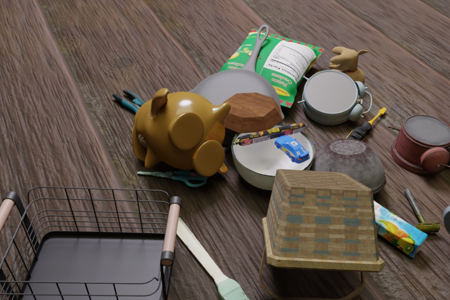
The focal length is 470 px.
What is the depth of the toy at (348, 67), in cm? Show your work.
Edge pixels: (329, 67), (363, 72)
Actual size across the line of sight ≈ 8.1 cm
Size in pixels = √((363 − 329)² + (72 − 67)²) = 34 px
Depth = focal length × actual size / size in pixels = 470 × 8.1 / 34 = 112.0 cm
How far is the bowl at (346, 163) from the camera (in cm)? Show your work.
Edge pixels: (315, 155), (385, 183)
Actual size across the line of sight ≈ 13.9 cm
Size in pixels = √((385 − 315)² + (183 − 155)²) = 75 px
Depth = focal length × actual size / size in pixels = 470 × 13.9 / 75 = 87.1 cm
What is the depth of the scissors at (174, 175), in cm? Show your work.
Edge pixels: (137, 171), (201, 186)
Actual size across the line of sight ≈ 12.2 cm
Size in pixels = √((201 − 137)² + (186 − 171)²) = 66 px
Depth = focal length × actual size / size in pixels = 470 × 12.2 / 66 = 86.9 cm
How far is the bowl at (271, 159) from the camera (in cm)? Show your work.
Edge pixels: (231, 153), (314, 153)
Actual size across the line of sight ≈ 15.6 cm
Size in pixels = 314 − 231 = 83 px
Depth = focal length × actual size / size in pixels = 470 × 15.6 / 83 = 88.3 cm
